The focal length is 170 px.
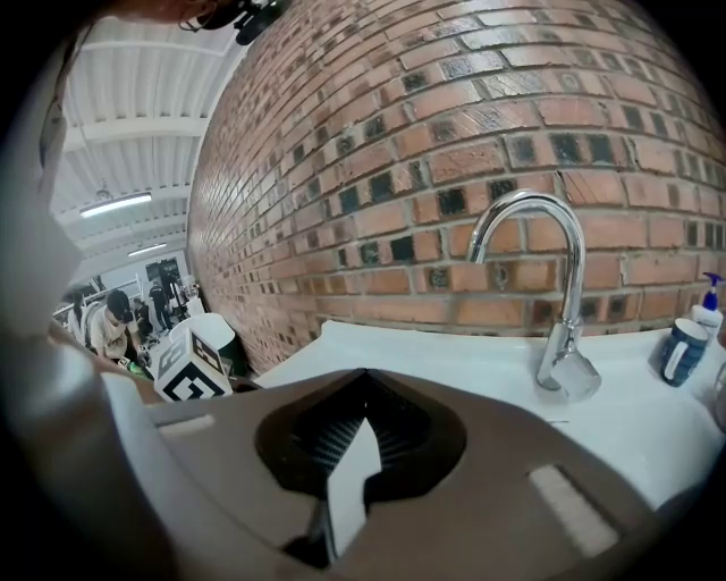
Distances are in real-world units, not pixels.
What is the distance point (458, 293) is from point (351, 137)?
37.1 cm

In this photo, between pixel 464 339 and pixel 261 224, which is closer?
pixel 464 339

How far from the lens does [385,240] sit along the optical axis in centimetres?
32.2

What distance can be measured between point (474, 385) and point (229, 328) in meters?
2.15

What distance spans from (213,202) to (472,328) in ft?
5.36

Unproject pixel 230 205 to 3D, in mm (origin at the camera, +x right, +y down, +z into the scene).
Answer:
(-722, -439, 732)

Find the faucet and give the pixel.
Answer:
(575, 272)

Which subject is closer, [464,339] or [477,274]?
[477,274]

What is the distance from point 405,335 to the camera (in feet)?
1.13

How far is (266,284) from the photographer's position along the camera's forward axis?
0.68 metres

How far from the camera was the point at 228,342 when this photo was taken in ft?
4.39

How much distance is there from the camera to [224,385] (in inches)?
5.56

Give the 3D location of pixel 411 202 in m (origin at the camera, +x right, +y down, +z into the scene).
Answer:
(0.079, -0.146, 0.272)

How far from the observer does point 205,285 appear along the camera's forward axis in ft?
7.35

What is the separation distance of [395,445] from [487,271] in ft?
0.87

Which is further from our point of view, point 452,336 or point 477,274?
point 452,336

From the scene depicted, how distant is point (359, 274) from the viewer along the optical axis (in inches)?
15.07

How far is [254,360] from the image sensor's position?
1.33m
